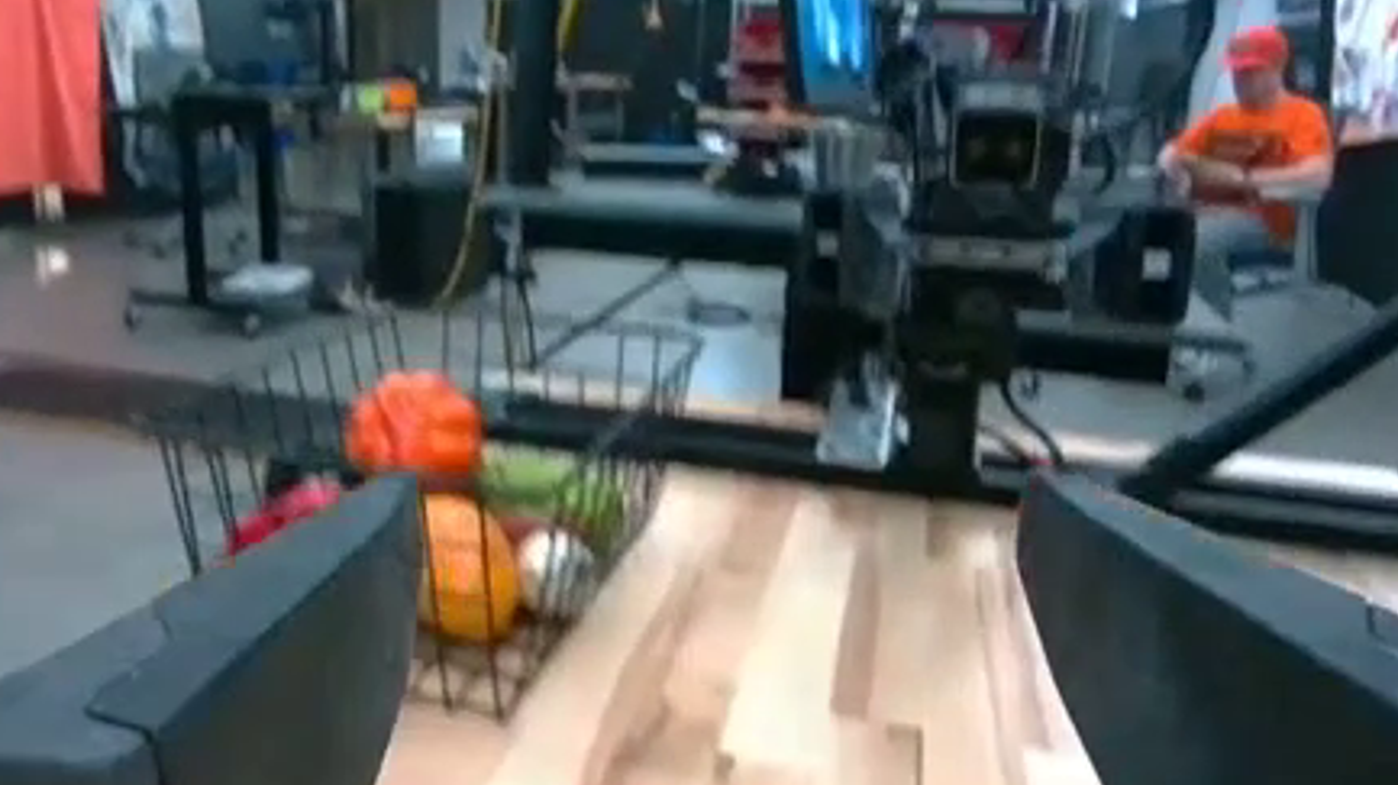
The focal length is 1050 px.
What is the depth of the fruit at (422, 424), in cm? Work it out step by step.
Real span ≈ 8.2 cm
Edge pixels: (347, 424), (479, 424)
Span in the image = 479 − 347 = 132 px
Depth = focal length × real span ÷ span in the image = 1050 × 8.2 ÷ 132 = 65.2 cm
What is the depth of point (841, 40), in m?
1.14
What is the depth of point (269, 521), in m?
0.52
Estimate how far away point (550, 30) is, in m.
1.17
